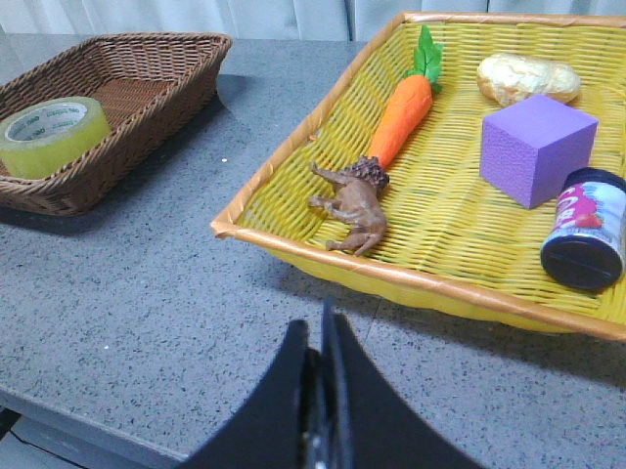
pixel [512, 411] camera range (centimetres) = 27.8
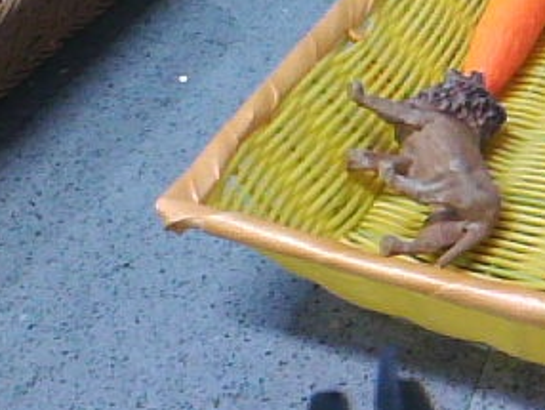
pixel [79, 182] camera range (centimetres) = 47.3
